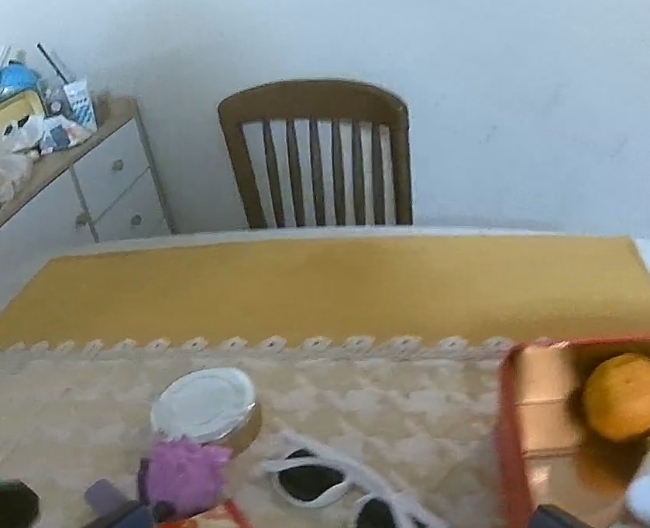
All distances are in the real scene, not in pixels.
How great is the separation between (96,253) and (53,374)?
0.745 feet

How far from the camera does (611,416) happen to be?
29.0 centimetres

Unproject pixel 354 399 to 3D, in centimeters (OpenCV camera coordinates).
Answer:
(2.0, 9.4, 39.2)

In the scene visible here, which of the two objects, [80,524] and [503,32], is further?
[503,32]

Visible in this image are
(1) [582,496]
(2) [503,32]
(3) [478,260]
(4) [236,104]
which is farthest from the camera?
(4) [236,104]

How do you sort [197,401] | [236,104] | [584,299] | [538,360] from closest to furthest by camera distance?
[538,360], [197,401], [584,299], [236,104]

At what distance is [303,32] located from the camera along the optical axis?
44.78 inches

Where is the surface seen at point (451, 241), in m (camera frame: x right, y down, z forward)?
(0.122, -0.023, 0.553)

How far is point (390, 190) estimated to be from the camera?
1140mm

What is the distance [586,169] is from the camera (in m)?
1.176

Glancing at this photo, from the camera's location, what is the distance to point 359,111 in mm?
1071

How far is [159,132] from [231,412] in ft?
3.516

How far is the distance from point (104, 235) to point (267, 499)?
0.917 meters

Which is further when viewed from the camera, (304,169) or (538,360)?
(304,169)

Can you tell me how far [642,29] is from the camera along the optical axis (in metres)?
0.990

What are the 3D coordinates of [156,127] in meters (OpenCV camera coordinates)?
(-0.389, -0.331, 1.293)

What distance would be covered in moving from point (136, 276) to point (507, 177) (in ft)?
2.924

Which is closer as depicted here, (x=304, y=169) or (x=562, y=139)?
(x=562, y=139)

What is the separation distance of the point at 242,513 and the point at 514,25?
106.1 cm

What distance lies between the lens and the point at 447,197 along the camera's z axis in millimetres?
1275

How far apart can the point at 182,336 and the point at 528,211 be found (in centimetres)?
97.8

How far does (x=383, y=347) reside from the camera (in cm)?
43.2

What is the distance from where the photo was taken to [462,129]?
118.9cm
